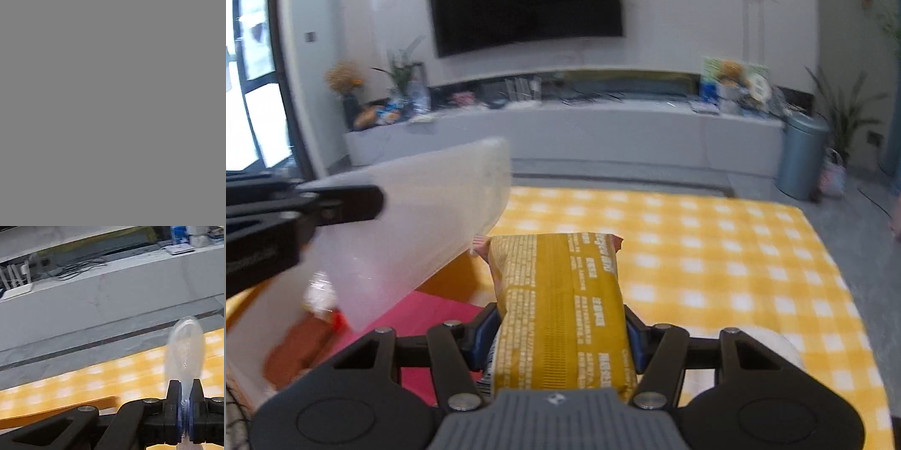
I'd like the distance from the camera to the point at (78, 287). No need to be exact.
1.7 metres.
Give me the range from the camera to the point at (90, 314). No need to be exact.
1.8 metres.
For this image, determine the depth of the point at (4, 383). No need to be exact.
1.5 metres.
